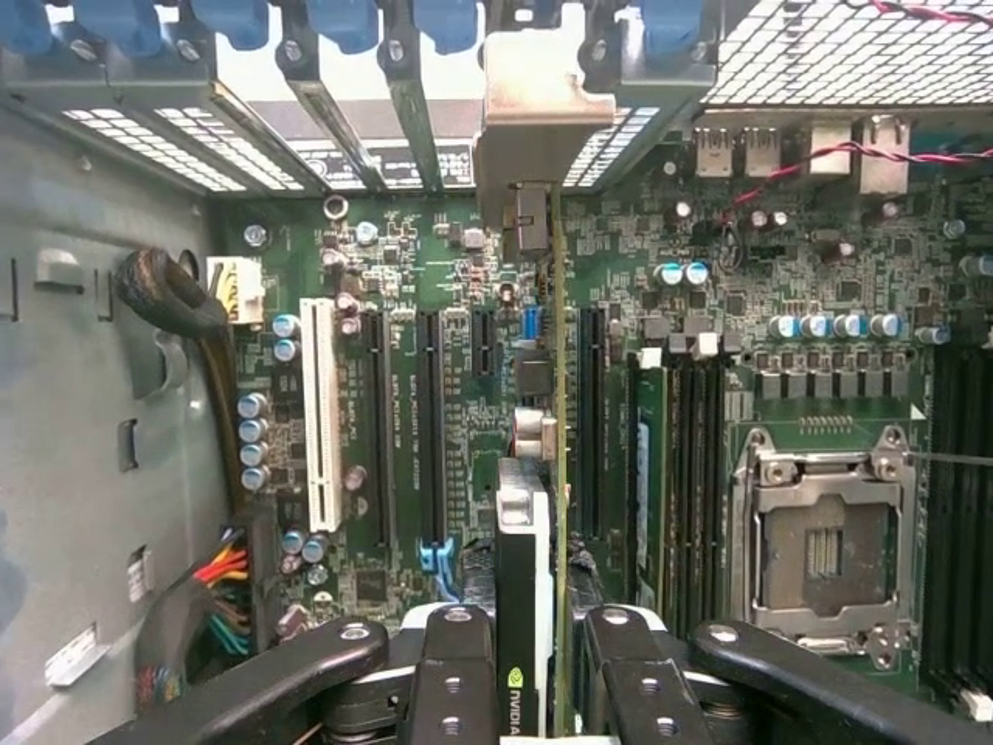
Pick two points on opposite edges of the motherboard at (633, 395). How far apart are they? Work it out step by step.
Physical size ≈ 27.6 cm
Edges: (236, 349), (929, 430)
Size in pixels = sqrt((929 - 236)^2 + (430 - 349)^2) = 698 px
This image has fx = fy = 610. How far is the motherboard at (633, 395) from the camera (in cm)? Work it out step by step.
Distance = focal length * physical size / size in pixels = 610 * 27.6 / 698 = 24.1 cm
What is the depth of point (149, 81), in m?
0.121
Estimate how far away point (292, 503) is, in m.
0.233
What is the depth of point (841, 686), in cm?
8.5
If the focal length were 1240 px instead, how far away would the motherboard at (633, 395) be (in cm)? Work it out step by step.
Distance = focal length * physical size / size in pixels = 1240 * 27.6 / 698 = 49.0 cm
